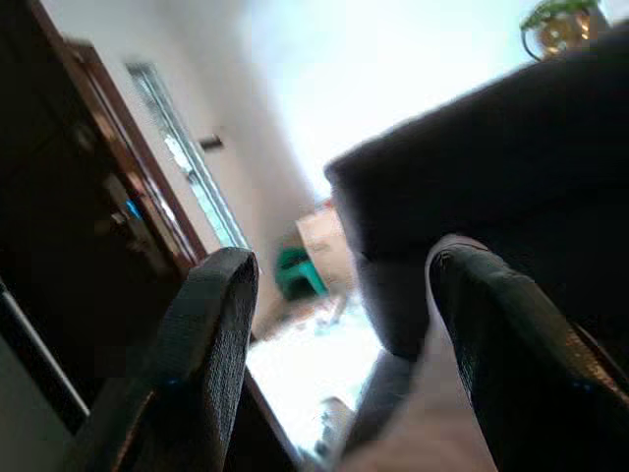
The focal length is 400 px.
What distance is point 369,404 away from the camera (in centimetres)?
61.4

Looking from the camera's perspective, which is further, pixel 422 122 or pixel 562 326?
pixel 422 122

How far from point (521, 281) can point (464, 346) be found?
0.069ft

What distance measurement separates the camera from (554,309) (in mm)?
66

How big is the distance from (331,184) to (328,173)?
0.02m

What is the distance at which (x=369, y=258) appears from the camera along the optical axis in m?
0.74

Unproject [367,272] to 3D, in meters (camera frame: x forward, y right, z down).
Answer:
(0.744, 0.091, 0.067)

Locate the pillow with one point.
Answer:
[432, 433]

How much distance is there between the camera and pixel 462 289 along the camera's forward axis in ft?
0.28

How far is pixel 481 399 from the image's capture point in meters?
0.08

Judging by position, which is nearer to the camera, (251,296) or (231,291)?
(231,291)

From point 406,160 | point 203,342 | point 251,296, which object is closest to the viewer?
point 203,342

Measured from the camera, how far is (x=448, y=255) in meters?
0.10

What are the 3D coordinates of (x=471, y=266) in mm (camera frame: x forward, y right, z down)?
(84, 33, 6)

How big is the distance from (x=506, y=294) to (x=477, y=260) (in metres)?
0.02

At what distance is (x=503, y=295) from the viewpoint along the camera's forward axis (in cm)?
7.0

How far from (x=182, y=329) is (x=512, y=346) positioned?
0.06 meters

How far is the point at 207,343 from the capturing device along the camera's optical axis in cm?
6.1
